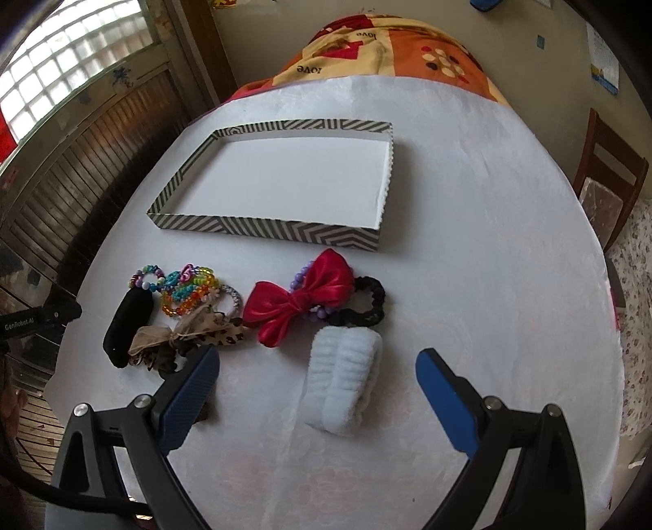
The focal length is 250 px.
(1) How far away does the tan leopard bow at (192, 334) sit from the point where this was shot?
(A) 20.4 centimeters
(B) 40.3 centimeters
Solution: A
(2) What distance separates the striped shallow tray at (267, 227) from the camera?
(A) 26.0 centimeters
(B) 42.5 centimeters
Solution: A
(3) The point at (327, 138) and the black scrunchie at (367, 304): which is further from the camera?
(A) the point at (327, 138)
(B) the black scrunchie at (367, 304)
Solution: A
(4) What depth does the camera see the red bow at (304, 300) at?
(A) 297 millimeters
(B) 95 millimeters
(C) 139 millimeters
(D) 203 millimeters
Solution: D
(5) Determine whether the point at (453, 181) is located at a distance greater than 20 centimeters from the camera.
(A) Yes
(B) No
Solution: A
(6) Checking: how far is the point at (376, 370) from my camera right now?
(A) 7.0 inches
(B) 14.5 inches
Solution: A
